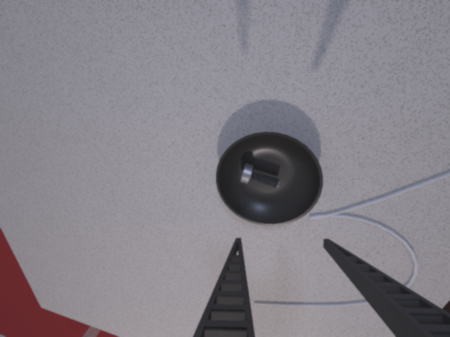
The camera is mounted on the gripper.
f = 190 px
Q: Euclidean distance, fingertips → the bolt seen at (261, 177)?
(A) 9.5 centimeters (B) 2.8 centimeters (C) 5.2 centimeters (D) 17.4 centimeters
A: A
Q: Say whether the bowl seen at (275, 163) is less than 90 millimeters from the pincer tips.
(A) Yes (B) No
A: B
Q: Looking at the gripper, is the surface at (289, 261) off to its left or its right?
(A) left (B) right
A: B
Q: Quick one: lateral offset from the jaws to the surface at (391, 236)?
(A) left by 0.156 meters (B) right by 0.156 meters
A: B
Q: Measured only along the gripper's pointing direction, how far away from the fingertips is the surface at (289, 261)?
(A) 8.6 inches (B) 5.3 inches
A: B
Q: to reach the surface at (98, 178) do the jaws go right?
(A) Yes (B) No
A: B
